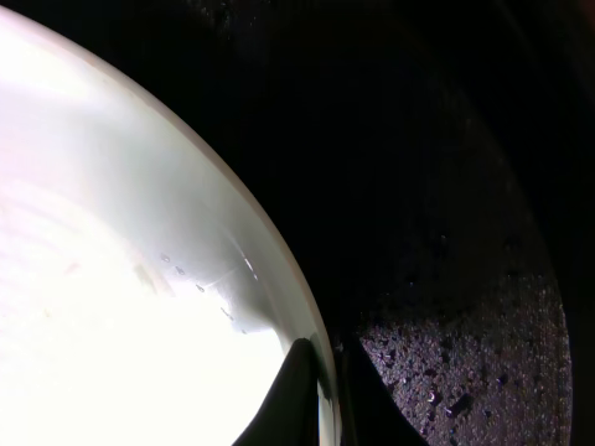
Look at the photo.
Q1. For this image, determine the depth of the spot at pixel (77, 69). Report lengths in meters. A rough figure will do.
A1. around 0.09 m

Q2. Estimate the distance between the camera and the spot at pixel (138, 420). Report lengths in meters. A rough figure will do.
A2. around 0.11 m

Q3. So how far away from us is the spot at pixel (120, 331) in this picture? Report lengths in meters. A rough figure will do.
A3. around 0.11 m

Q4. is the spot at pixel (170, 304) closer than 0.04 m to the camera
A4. no

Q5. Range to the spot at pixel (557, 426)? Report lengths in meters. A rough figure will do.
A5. around 0.11 m

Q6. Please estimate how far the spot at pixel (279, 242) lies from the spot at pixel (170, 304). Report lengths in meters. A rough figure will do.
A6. around 0.03 m

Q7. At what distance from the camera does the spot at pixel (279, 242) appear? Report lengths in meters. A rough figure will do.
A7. around 0.10 m

